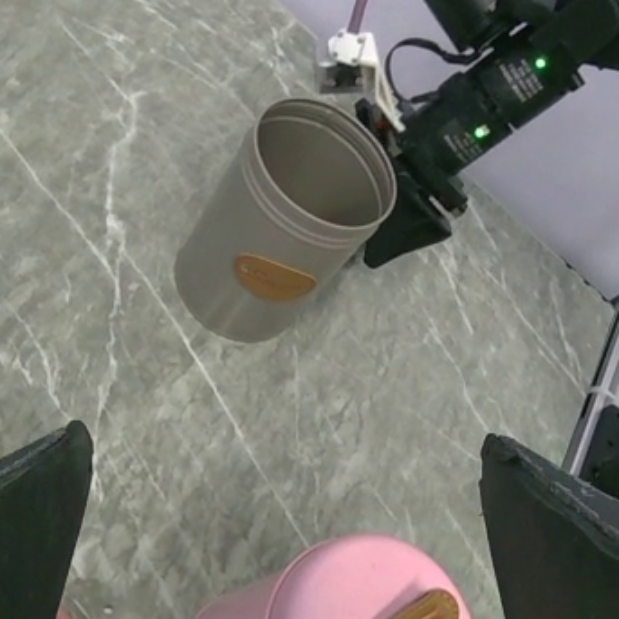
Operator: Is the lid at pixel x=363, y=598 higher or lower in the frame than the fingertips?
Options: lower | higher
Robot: lower
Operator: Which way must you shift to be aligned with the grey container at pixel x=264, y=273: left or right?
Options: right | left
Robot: left
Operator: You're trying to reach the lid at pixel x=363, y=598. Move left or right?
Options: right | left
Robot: right
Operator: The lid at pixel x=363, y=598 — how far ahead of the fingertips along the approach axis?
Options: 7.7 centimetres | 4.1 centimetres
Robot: 4.1 centimetres
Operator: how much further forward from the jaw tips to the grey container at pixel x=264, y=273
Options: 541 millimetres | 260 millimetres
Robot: 260 millimetres
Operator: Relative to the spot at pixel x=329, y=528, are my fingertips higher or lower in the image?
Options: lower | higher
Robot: higher
